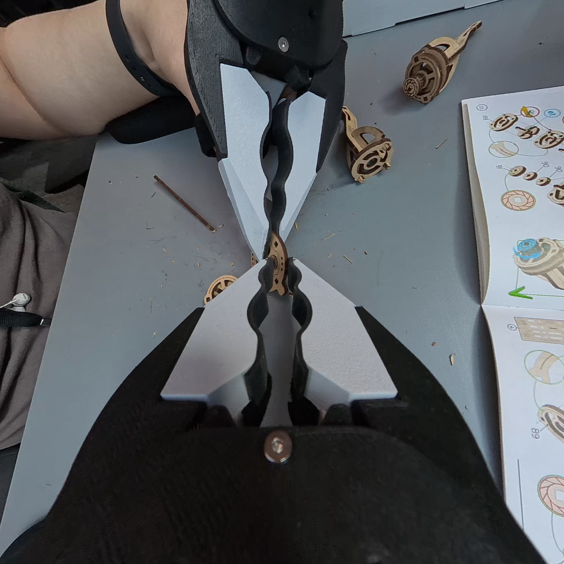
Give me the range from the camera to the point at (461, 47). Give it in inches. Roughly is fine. The depth is 7 inches.
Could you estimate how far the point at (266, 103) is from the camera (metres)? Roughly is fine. I'd estimate 0.13 metres.
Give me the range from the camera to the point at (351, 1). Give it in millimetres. Its depth is about 204 millimetres.
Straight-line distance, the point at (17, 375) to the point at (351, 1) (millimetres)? Around 493 millimetres, point to point.
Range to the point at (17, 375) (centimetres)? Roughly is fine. Roughly 26 centimetres.
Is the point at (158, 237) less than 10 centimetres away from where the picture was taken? no
